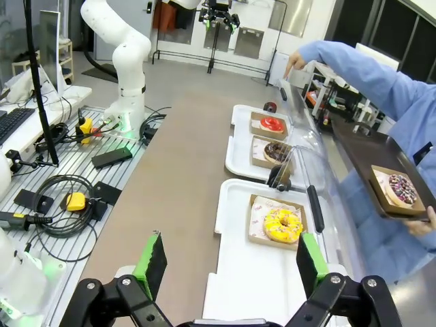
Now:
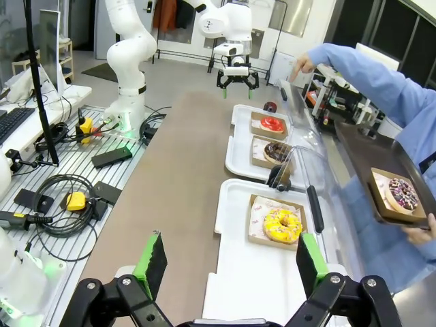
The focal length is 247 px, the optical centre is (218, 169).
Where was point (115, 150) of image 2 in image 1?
[115, 150]
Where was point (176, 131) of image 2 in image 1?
[176, 131]
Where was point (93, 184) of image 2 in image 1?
[93, 185]
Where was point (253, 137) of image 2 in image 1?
[252, 137]
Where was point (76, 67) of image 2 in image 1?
[76, 68]
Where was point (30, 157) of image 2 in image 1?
[31, 158]
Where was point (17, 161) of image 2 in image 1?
[17, 161]
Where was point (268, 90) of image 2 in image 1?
[267, 90]
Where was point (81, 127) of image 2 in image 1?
[81, 127]
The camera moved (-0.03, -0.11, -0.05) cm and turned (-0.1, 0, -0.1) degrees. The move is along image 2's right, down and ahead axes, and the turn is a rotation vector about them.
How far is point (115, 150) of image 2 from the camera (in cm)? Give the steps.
Match in image 1: (115, 150)
Lens distortion: too large to triangulate
Depth by eye ~ 89.3 cm
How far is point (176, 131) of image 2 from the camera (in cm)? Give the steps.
Match in image 1: (176, 131)
Lens distortion: small
Without the rotation = (176, 131) rotated by (0.1, 0, 0.1) degrees = (176, 130)
Disparity in y = 130 - 131 = -1 px, too small to triangulate
Depth by eye ~ 83.2 cm
